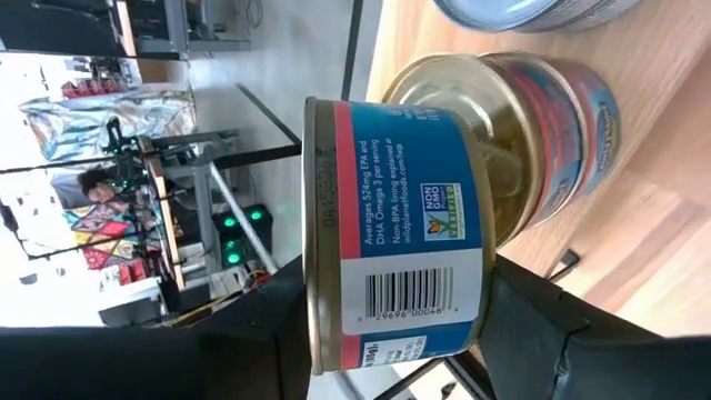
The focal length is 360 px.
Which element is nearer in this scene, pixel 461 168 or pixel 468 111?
pixel 461 168

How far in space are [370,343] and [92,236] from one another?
423.8 centimetres

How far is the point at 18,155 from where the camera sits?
3332 mm

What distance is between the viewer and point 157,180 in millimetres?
2490

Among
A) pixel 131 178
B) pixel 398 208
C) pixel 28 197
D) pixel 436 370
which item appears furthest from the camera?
pixel 28 197

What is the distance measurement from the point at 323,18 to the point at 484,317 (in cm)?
195.3

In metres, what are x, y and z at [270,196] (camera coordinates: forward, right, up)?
(2.908, -0.712, 0.056)

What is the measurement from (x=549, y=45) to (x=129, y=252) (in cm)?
424.6

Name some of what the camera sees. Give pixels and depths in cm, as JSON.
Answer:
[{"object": "blue-labelled can", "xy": [396, 240], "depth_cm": 8.2}]

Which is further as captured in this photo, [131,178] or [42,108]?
[42,108]

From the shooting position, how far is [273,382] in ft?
0.218

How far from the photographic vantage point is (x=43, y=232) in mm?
3333

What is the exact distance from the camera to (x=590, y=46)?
0.170m

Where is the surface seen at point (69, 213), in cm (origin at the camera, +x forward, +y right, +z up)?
(332.2, -270.3, -10.1)

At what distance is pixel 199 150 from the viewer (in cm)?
309.0

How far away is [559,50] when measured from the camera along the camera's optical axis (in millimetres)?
182

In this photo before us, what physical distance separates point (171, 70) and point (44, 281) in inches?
95.50

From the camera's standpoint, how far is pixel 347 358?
86 millimetres
